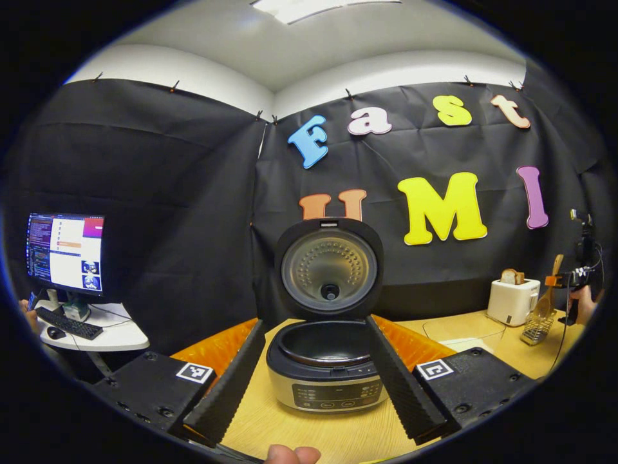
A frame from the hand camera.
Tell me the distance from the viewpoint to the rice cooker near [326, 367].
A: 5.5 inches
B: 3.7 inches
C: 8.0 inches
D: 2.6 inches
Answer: C
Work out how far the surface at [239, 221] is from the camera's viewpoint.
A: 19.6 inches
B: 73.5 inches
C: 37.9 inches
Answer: C
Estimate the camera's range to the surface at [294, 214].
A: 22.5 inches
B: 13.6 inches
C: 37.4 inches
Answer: C
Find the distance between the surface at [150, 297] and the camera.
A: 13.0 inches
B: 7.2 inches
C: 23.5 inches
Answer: C
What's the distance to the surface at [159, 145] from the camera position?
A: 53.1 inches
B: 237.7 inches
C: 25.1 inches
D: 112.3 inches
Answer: C
